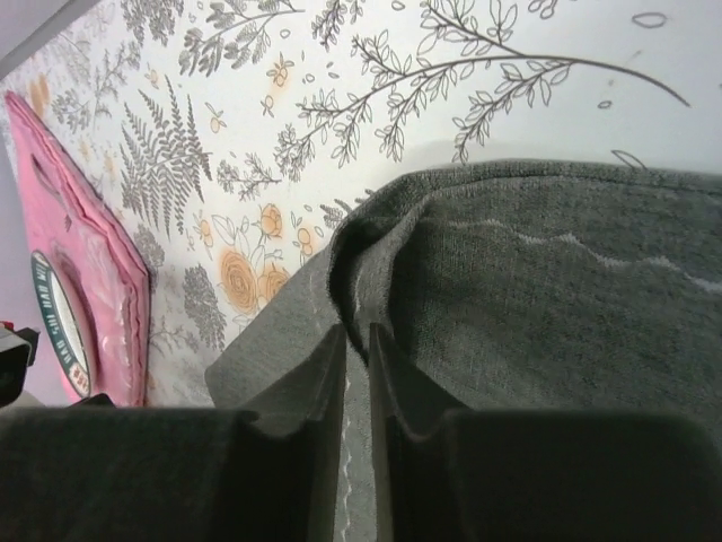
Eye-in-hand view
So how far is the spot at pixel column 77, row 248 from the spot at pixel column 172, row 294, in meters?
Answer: 0.200 meters
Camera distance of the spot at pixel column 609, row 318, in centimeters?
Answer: 12.1 centimeters
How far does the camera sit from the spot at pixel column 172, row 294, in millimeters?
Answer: 342 millimeters
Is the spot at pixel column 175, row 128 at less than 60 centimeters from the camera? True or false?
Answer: true
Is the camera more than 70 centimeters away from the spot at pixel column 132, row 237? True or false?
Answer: false
